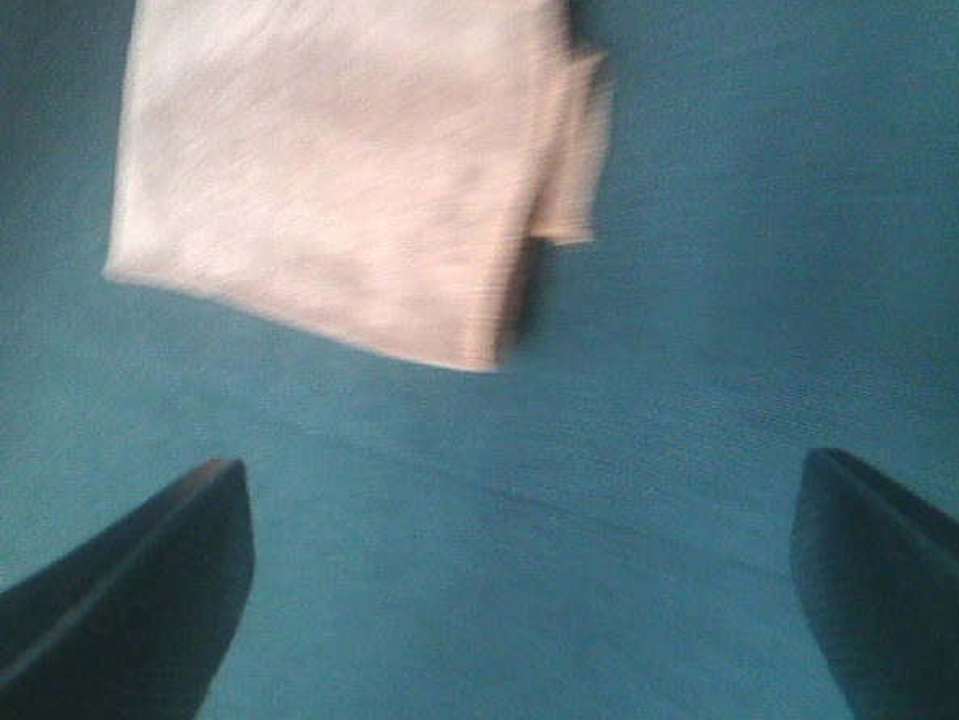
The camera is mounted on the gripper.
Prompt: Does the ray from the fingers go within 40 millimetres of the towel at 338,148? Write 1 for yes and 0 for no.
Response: 0

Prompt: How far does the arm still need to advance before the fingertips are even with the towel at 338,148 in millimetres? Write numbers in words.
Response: Two hundred nine millimetres

